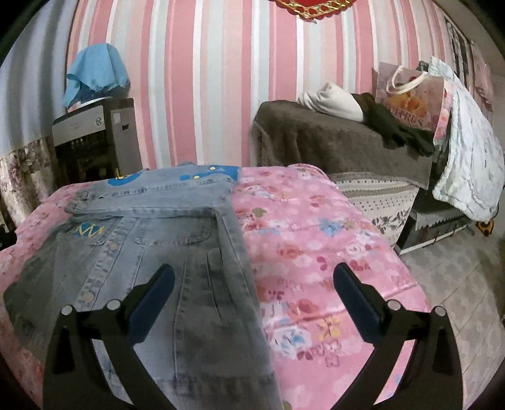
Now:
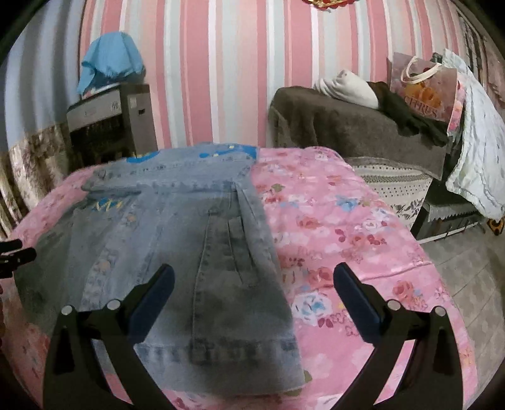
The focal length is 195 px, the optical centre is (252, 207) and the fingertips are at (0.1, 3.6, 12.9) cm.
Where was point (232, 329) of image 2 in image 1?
[212, 365]
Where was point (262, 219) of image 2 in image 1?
[240, 250]
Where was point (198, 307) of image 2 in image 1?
[178, 344]
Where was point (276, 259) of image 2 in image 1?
[255, 293]
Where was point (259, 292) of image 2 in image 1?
[238, 328]
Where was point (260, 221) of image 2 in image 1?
[239, 253]
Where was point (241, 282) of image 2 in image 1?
[220, 319]
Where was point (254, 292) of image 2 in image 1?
[233, 329]
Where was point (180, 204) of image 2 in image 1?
[160, 232]
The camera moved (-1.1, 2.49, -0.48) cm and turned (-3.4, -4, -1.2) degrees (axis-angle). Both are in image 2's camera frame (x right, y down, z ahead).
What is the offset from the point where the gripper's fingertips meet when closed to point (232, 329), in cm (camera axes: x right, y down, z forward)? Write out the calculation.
Match in image 1: (212, 365)
Lens distortion: too large to triangulate
Depth ~ 13.1 cm
Right of the camera ~ -1.6 cm
Down from the camera ~ 9.6 cm
Offset = (right, down, depth) - fingertips = (-1.6, 9.6, 13.1) - (0.1, 3.6, 12.9) = (-1.7, 6.0, 0.2) cm
If I closed now, would that point be between the fingertips? no
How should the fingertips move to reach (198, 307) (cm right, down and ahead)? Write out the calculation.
Match in image 1: (178, 344)
Lens distortion: too large to triangulate
Depth ~ 15.0 cm
Right of the camera ~ -4.8 cm
Down from the camera ~ 8.8 cm
Offset = (right, down, depth) - fingertips = (-4.8, 8.8, 15.0) - (0.1, 3.6, 12.9) = (-4.9, 5.2, 2.1) cm
If I closed now, would that point be between the fingertips? no
